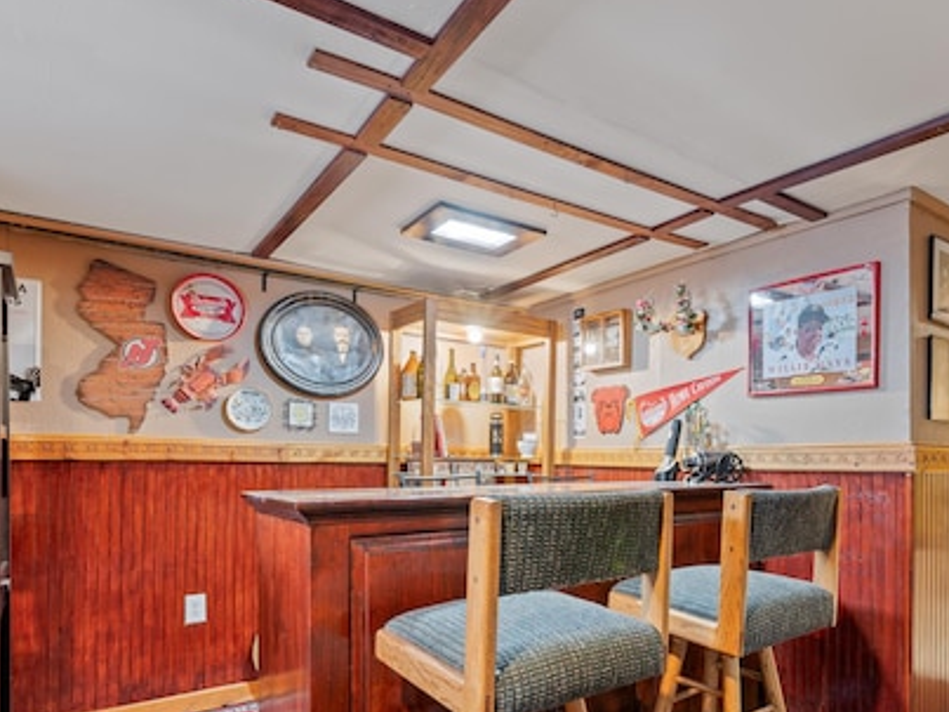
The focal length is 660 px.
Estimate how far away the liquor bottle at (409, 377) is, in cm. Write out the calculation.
Endpoints: (410, 350), (410, 399)
Actual size ≈ 25.5 cm
Size in the image = 399 − 350 = 49 px
Distance = focal length × actual size / size in the image = 660 × 25.5 / 49 = 343.5 cm
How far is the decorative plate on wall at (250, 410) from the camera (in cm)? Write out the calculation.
Endpoints: (222, 410), (272, 410)
Actual size ≈ 23.4 cm
Size in the image = 272 − 222 = 50 px
Distance = focal length × actual size / size in the image = 660 × 23.4 / 50 = 308.9 cm
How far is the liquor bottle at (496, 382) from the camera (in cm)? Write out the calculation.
Endpoints: (497, 356), (495, 403)
Actual size ≈ 26.8 cm
Size in the image = √((497 − 495)² + (403 − 356)²) = 47 px
Distance = focal length × actual size / size in the image = 660 × 26.8 / 47 = 376.3 cm
